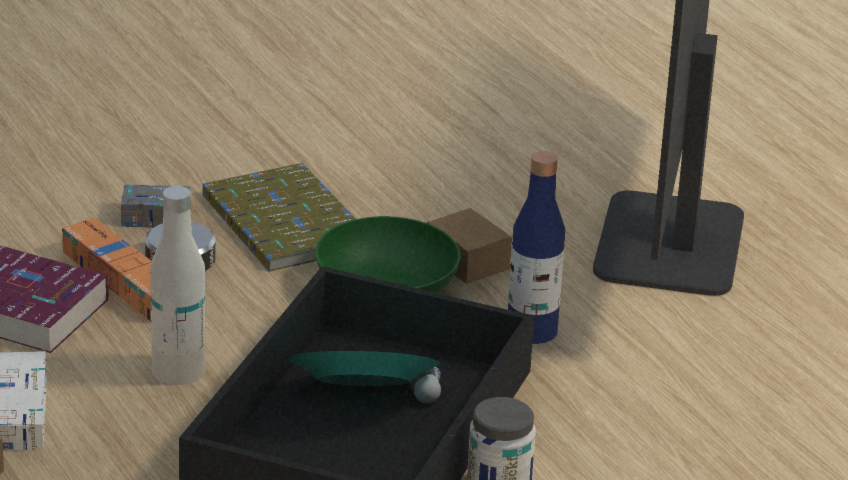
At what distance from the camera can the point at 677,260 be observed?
3162 mm

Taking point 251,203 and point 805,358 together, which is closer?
point 805,358

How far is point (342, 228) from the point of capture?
3124mm

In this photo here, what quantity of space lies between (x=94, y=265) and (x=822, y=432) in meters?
0.881

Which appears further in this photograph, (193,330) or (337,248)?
(337,248)

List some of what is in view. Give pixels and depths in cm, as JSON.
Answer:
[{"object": "plate", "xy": [363, 367], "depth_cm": 279.4}, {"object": "bulb", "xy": [428, 386], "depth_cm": 286.7}]

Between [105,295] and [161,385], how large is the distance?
19.3cm

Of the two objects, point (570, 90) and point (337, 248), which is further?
point (570, 90)

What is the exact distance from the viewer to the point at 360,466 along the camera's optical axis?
277.6 cm

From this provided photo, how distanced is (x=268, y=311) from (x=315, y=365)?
24.3cm

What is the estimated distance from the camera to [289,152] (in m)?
3.382

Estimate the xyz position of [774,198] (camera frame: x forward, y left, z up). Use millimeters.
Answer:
(3326, -451, 53)

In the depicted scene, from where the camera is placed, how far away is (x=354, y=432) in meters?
2.831

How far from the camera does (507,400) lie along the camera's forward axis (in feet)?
8.934

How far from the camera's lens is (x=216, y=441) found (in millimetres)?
2763

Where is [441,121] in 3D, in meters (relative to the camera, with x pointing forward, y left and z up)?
(3.473, -0.023, 0.159)

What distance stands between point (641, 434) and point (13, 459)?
685mm

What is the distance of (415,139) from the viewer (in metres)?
3.426
